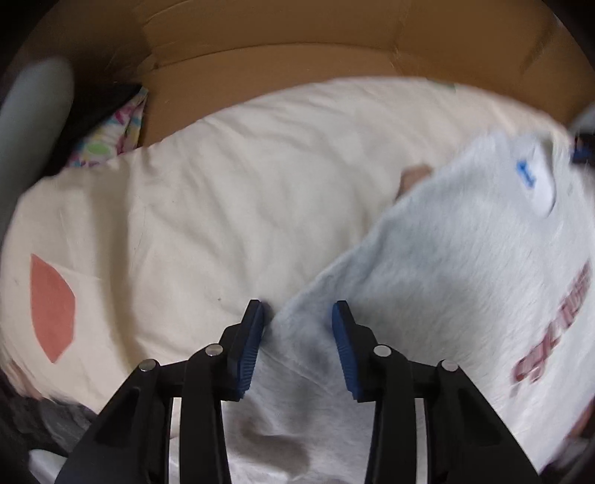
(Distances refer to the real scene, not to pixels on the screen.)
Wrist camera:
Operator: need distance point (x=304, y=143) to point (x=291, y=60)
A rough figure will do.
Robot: Roughly 14 cm
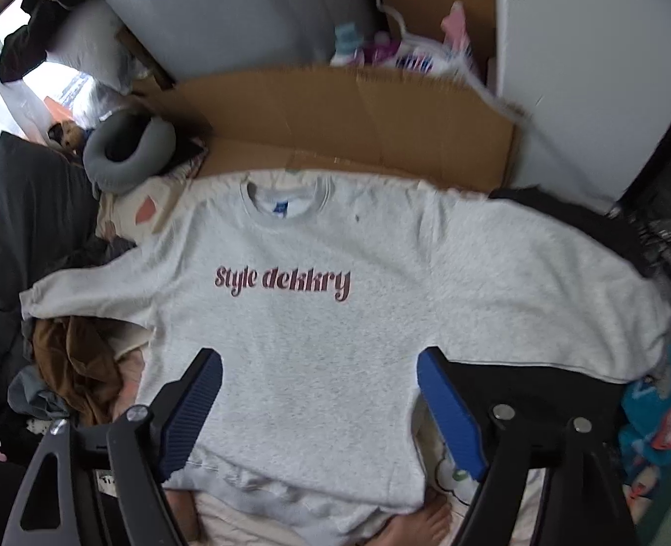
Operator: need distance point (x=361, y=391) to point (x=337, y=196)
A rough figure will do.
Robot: Roughly 34 cm
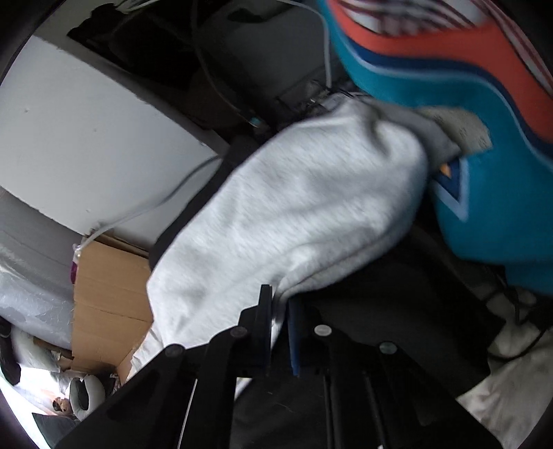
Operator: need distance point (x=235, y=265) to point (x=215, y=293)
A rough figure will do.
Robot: Roughly 3 cm
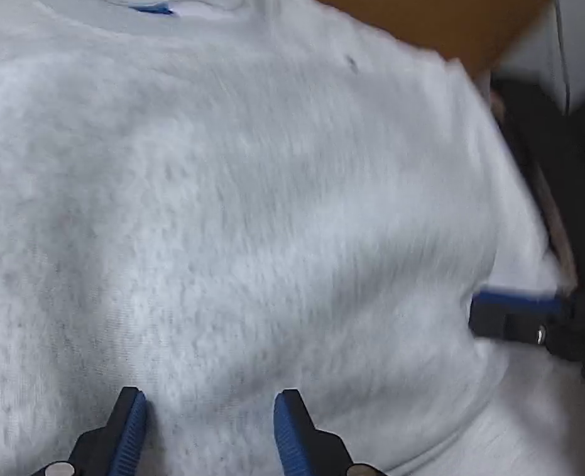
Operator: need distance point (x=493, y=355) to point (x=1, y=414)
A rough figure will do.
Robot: Roughly 23 cm
